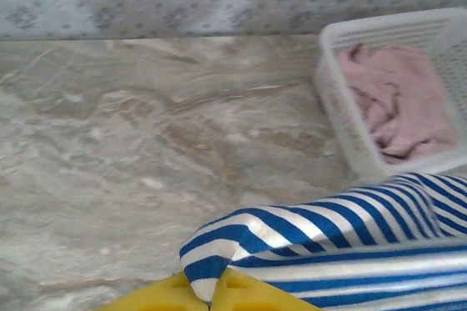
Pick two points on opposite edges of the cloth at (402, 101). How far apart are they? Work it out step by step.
Physical size ≈ 20.5 cm
Opposite edges: (379, 49), (427, 155)
Size in the image = √((427 - 379)² + (155 - 49)²) = 116 px
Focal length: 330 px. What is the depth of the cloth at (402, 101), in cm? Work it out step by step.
Distance = focal length · physical size / size in the image = 330 · 20.5 / 116 = 58.3 cm
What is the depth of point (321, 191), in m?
0.534
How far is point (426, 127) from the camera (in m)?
0.535
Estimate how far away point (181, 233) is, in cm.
46.8
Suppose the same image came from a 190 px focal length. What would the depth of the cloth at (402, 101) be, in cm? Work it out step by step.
Distance = focal length · physical size / size in the image = 190 · 20.5 / 116 = 33.6 cm
